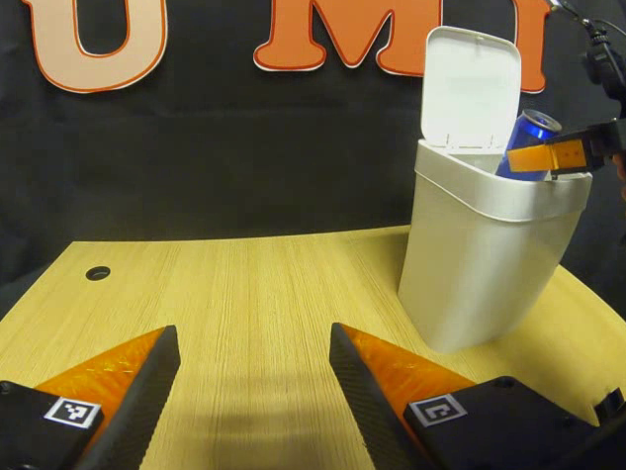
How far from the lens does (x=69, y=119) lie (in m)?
0.386

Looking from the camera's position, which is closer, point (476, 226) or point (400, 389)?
point (400, 389)

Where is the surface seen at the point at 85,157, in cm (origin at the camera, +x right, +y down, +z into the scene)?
(-39.8, -14.6, 43.8)

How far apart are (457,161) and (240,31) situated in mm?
363

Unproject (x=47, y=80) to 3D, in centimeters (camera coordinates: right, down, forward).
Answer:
(-43.2, -28.3, 32.6)

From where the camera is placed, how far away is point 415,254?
0.449 meters

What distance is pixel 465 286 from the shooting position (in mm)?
338

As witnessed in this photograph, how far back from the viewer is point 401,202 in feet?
2.086

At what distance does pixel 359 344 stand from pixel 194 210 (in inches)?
19.66

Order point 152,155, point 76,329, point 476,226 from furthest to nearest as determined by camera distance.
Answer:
point 152,155 → point 76,329 → point 476,226

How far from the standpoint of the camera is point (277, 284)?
536mm

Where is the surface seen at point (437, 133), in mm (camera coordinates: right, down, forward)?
(186, -157, 412)

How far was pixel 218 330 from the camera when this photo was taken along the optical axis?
43.2cm

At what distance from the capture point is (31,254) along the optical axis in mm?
506

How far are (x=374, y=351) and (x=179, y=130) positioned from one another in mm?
474

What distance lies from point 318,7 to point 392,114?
24.0 centimetres

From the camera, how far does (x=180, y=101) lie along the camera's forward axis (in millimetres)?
419

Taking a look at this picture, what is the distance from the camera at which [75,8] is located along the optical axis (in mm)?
261

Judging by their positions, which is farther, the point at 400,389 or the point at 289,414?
the point at 289,414

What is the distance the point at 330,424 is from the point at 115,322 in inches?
14.04

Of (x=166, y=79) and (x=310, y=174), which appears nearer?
(x=166, y=79)

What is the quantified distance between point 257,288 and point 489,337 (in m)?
0.389

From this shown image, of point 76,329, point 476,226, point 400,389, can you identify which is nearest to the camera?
point 400,389
